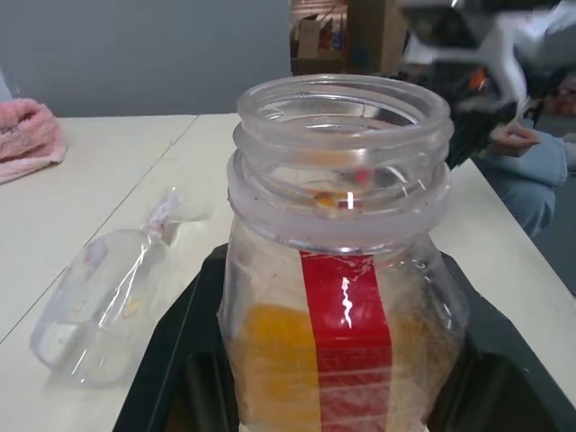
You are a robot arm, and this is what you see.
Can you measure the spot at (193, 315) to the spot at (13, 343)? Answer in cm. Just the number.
24.4

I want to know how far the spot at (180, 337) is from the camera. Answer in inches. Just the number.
2.4

